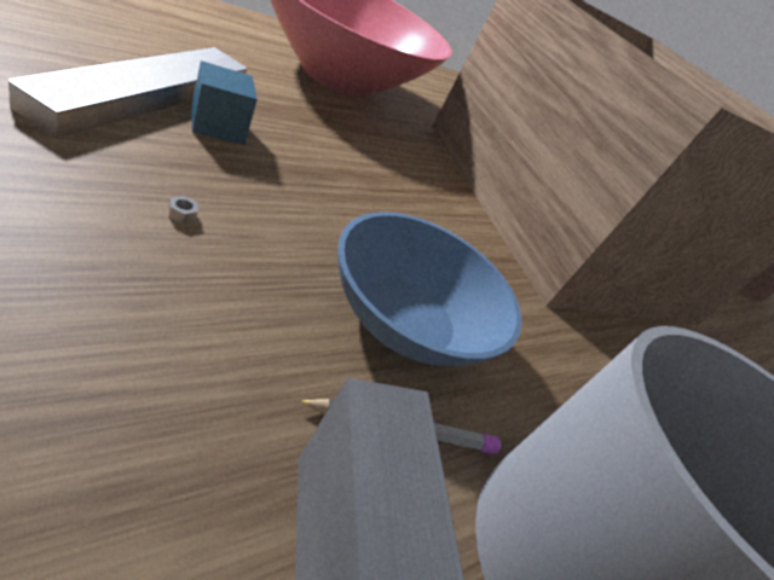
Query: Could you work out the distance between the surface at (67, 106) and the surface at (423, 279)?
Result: ~21 centimeters
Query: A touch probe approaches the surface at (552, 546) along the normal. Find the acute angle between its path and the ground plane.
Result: ~0°
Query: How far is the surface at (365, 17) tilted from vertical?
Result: ~37°
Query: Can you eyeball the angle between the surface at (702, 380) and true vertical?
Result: ~0°
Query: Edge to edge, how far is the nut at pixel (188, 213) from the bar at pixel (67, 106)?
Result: ~7 centimeters
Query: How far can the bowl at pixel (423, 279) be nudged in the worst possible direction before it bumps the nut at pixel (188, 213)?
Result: ~7 centimeters
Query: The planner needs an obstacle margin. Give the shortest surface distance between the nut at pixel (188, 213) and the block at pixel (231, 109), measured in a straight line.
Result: ~8 centimeters
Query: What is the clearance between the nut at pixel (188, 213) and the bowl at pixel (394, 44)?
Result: ~20 centimeters
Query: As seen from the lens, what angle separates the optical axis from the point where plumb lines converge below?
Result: ~53°
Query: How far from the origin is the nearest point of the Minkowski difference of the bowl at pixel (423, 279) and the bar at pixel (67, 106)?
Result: ~15 centimeters
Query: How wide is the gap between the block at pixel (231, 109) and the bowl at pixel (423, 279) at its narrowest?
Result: ~11 centimeters
